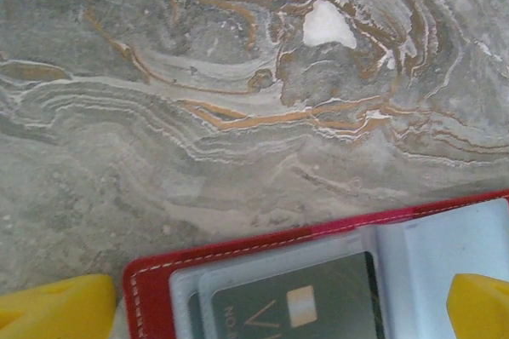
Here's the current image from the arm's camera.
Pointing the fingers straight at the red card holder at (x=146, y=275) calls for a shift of 1.5 in to the left and 0.1 in up.
